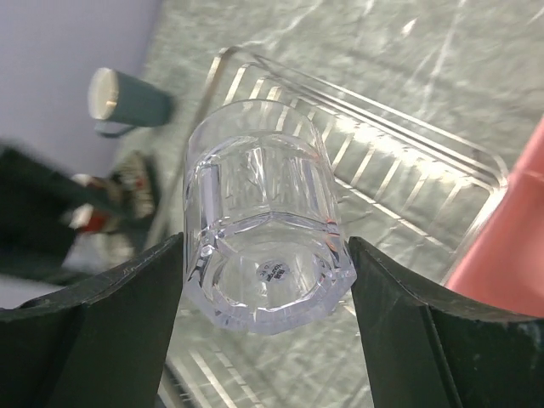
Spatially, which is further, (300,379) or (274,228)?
(300,379)

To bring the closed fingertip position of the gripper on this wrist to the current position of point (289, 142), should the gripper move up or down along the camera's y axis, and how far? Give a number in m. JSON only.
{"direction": "up", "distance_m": 0.046}

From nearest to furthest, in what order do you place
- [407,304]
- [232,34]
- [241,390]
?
[407,304], [241,390], [232,34]

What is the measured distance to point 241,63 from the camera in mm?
504

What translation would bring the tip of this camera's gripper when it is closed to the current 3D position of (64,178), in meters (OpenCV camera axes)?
(-0.172, -0.038, 0.125)

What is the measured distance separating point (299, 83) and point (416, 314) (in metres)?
0.405

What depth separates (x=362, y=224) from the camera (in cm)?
37.5

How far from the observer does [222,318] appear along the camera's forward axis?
134 millimetres

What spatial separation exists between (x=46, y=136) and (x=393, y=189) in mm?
684

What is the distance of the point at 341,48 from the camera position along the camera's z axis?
1.314ft

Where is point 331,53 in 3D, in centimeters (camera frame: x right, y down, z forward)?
(6.5, -18.3, 40.8)

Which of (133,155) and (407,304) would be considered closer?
(407,304)

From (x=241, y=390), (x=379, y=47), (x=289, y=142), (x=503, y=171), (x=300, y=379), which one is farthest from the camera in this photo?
(x=241, y=390)

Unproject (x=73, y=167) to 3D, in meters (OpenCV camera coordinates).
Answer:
(-0.457, -0.078, 0.738)

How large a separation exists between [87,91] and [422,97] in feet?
2.130

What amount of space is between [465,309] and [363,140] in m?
0.327

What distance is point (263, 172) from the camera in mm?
140

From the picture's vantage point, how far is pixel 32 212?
275mm

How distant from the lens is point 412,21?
349mm

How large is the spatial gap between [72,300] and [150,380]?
0.152ft

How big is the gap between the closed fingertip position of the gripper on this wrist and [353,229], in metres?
0.250

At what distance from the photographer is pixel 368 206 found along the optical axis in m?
0.371

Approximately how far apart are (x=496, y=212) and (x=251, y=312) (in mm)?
189

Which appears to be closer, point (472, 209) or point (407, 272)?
point (407, 272)

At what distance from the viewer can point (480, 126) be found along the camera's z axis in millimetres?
307

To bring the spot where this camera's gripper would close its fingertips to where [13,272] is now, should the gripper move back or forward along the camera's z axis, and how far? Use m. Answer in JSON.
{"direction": "forward", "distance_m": 0.105}

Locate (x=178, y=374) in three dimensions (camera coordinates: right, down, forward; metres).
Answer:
(-0.171, 0.295, 0.568)
